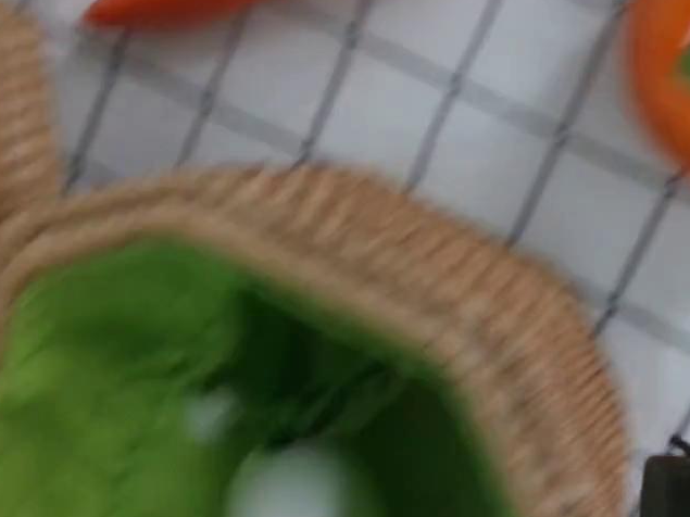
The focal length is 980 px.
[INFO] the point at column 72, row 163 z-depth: 41 cm
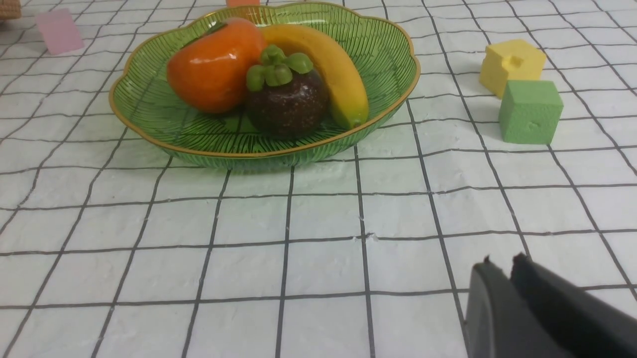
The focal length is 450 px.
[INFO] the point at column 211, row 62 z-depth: 34 cm
